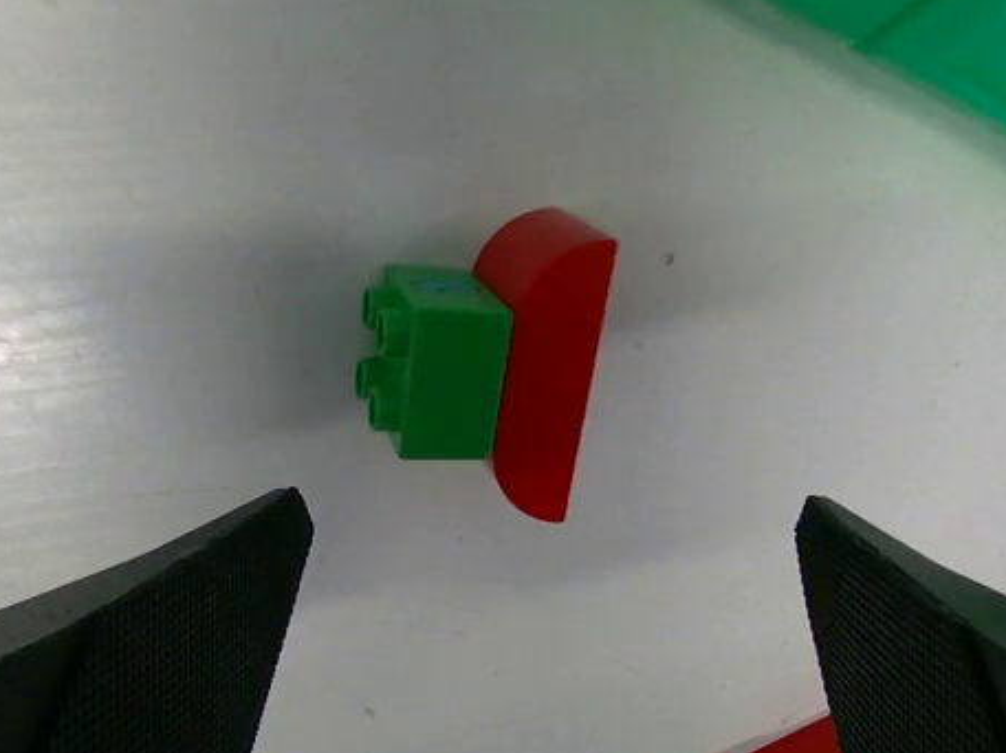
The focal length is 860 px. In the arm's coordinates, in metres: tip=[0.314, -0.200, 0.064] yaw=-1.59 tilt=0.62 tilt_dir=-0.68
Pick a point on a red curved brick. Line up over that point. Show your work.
Red curved brick: pixel (553, 366)
Where the gripper would land: (498, 441)
Offset right in the image ≈ 0.012 m
Offset up in the image ≈ 0.015 m
Image right, in the arm's axes = (cos(yaw), sin(yaw)) = (cos(-1.59), sin(-1.59)) = (-0.019, -1.000)
Image up, in the arm's axes = (-sin(yaw), cos(yaw)) = (1.000, -0.019)
Move = offset right × image right + offset up × image up = 0.012 × (-0.019, -1.000) + 0.015 × (1.000, -0.019) = (0.015, -0.012) m
Goal = tip + move = (0.314, -0.200) + (0.015, -0.012) = (0.329, -0.212) m
Length of the move = √(0.015² + (-0.012)²) = 0.019 m
Lined up already (within 0.02 m)? 0.019 < 0.02, so yes
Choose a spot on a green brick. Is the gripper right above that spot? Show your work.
Green brick: pixel (432, 359)
Where the gripper would land: (498, 441)
Offset right in the image ≈ -0.012 m
Offset up in the image ≈ 0.020 m
Image right, in the arm's axes = (cos(yaw), sin(yaw)) = (cos(-1.59), sin(-1.59)) = (-0.019, -1.000)
Image up, in the arm's axes = (-sin(yaw), cos(yaw)) = (1.000, -0.019)
Move = offset right × image right + offset up × image up = -0.012 × (-0.019, -1.000) + 0.020 × (1.000, -0.019) = (0.020, 0.012) m
Goal = tip + move = (0.314, -0.200) + (0.020, 0.012) = (0.334, -0.188) m
Length of the move = √(0.020² + 0.012²) = 0.023 m
Lined up (within 0.02 m)? 0.023 ≥ 0.02, so no
